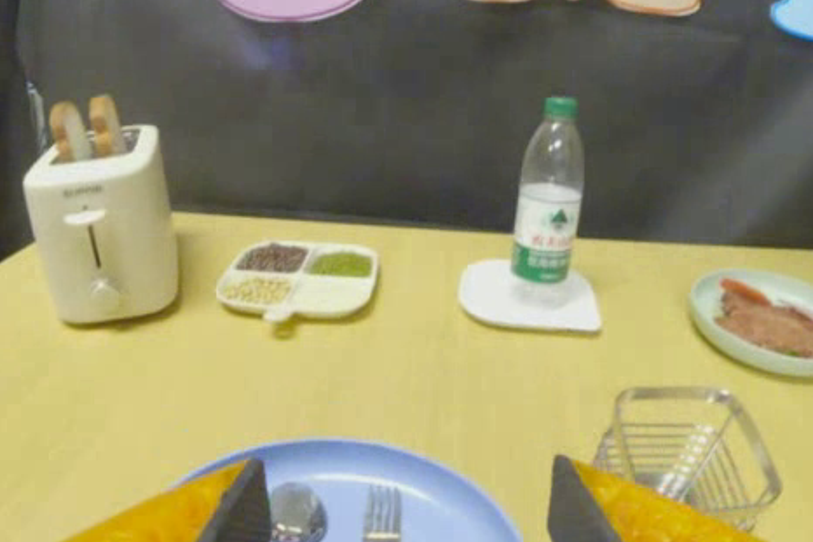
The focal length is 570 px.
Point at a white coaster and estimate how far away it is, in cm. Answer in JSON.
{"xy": [546, 307], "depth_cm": 56.8}
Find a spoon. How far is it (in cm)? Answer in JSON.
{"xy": [299, 516], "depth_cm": 29.1}
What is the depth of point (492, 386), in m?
0.453
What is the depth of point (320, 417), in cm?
40.6
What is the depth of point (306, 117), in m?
0.793
